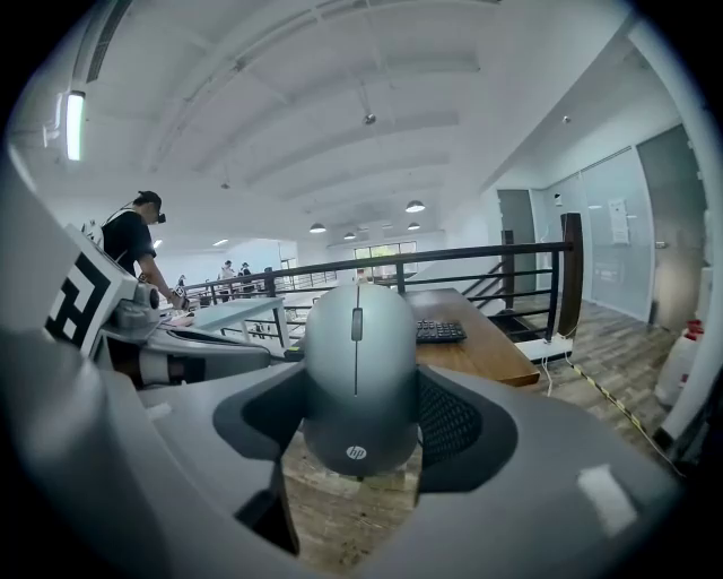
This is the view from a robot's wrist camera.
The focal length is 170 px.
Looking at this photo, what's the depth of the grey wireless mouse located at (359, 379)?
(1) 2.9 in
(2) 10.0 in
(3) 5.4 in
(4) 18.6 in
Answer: 1
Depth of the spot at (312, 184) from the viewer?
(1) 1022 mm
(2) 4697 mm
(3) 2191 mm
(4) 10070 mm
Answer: 2
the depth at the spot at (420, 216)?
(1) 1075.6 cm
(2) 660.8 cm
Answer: 2
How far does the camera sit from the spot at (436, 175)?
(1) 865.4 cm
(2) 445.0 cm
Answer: 2
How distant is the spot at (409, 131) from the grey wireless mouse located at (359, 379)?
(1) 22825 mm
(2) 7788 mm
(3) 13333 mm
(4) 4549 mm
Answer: 4
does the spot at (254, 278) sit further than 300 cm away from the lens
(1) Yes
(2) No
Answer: 2
